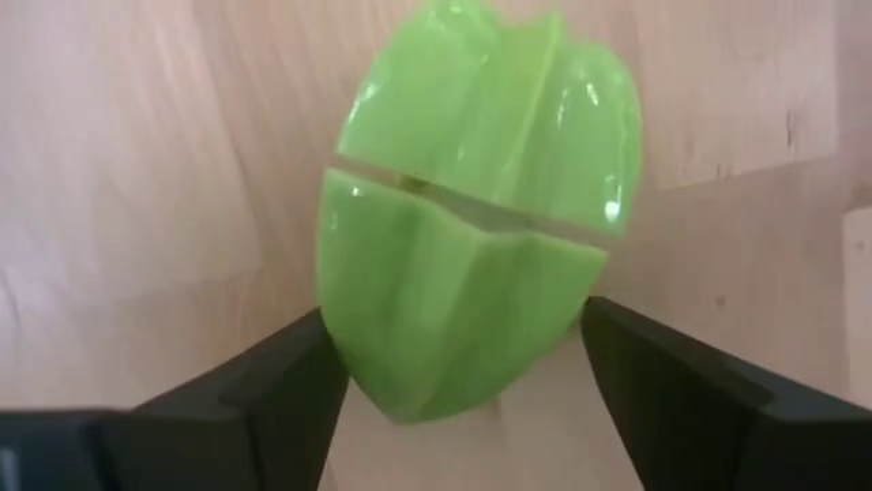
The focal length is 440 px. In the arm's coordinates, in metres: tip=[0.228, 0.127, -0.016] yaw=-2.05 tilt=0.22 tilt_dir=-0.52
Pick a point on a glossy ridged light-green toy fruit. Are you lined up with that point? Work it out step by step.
Glossy ridged light-green toy fruit: at (457, 217)
Going straight down, the gripper lands at: (478, 316)
Gap right in the picture ~ -0.007 m
Gap up in the picture ~ 0.027 m
Picture right, in the arm's axes = (cos(yaw), sin(yaw)) = (cos(-2.05), sin(-2.05)) = (-0.461, -0.887)
Picture up, in the arm's axes = (-sin(yaw), cos(yaw)) = (0.887, -0.461)
Move = gap right * picture right + gap up * picture up = -0.007 * (-0.461, -0.887) + 0.027 * (0.887, -0.461) = (0.027, -0.006) m
New position = tip + move = (0.228, 0.127) + (0.027, -0.006) = (0.255, 0.121) m
Distance to move = sqrt(0.027**2 + (-0.006)**2) = 0.028 m
Lined up (within 0.02 m)? 0.028 >= 0.02, so no
